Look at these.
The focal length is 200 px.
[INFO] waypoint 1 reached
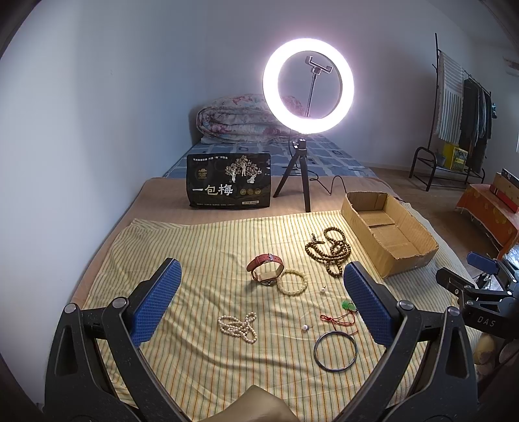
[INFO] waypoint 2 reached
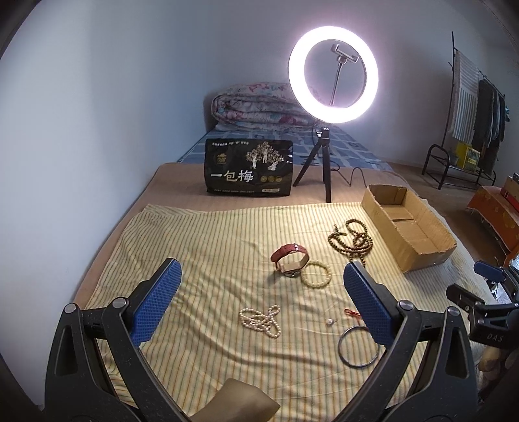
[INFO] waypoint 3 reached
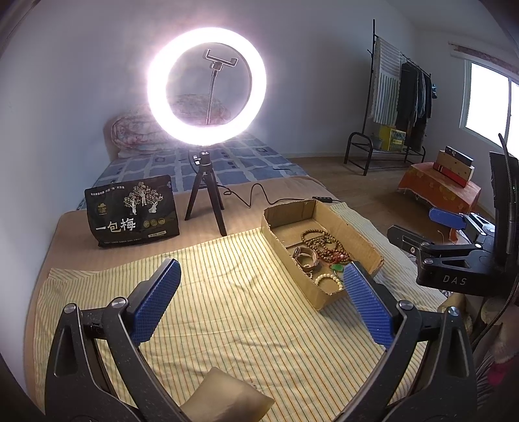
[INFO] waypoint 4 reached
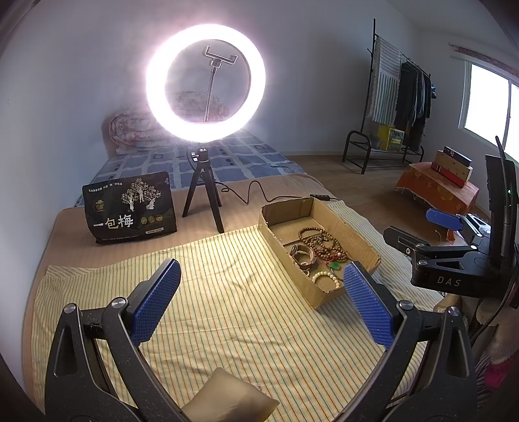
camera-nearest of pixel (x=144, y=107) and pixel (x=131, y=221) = pixel (x=131, y=221)
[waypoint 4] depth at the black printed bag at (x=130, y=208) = 39.2 cm
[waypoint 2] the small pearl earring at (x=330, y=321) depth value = 24.9 cm
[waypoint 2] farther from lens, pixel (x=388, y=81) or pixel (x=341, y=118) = pixel (x=388, y=81)
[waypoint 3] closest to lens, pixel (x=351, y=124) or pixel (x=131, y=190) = pixel (x=131, y=190)
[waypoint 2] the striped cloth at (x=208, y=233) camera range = 40.9 cm
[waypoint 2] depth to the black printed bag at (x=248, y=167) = 51.4 cm
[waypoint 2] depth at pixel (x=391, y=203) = 50.4 cm
